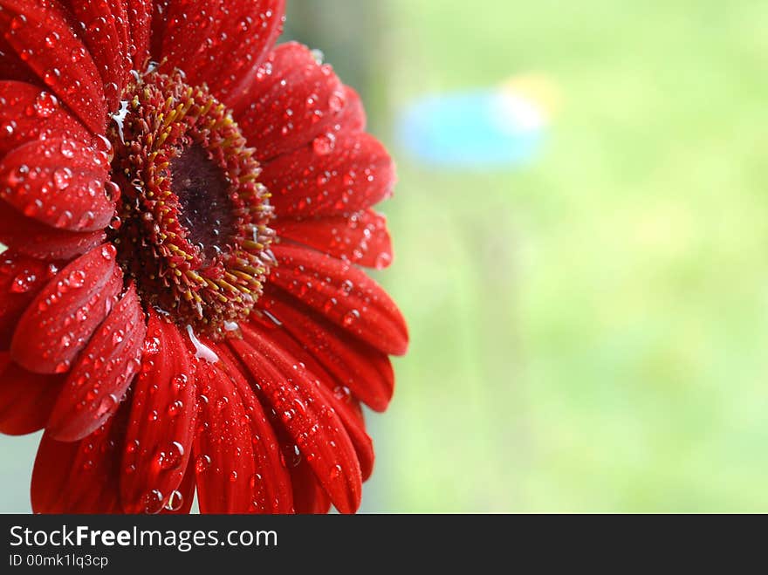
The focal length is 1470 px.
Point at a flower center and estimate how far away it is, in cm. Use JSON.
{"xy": [189, 203], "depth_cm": 21.8}
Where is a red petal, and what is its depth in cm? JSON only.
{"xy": [159, 420], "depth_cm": 17.9}
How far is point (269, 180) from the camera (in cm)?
22.3
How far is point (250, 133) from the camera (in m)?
0.218
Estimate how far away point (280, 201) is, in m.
0.224
